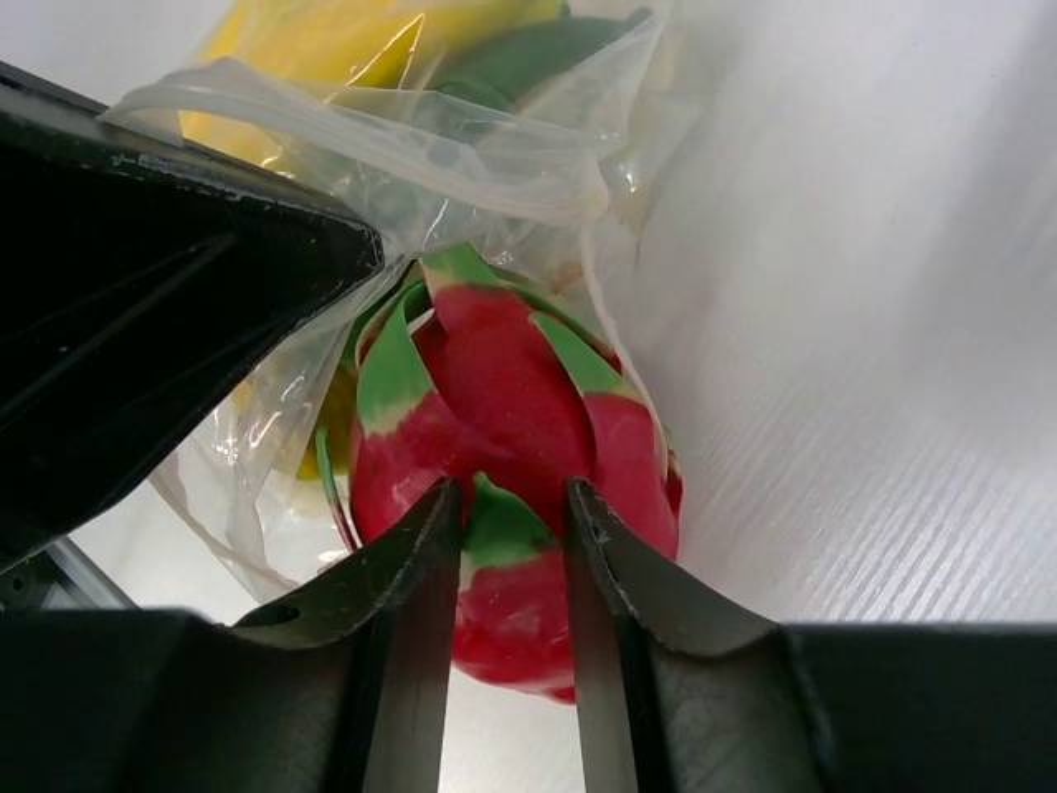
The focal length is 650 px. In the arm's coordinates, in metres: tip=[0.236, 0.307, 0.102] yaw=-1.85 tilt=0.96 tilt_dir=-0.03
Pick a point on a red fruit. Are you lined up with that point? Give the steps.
Red fruit: pixel (494, 380)
Where the gripper would land if lowered straight down: (512, 489)
Gap right in the picture ≈ -0.005 m
Gap up in the picture ≈ 0.026 m
Picture right, in the arm's axes = (cos(yaw), sin(yaw)) = (cos(-1.85), sin(-1.85)) = (-0.276, -0.961)
Picture up, in the arm's axes = (-sin(yaw), cos(yaw)) = (0.961, -0.276)
Move = gap right · picture right + gap up · picture up = -0.005 · (-0.276, -0.961) + 0.026 · (0.961, -0.276) = (0.026, -0.002) m
Target = tip + move = (0.236, 0.307) + (0.026, -0.002) = (0.262, 0.305) m
Length of the move = √(0.026² + (-0.002)²) = 0.026 m
Lined up (within 0.02 m)? 0.026 ≥ 0.02, so no
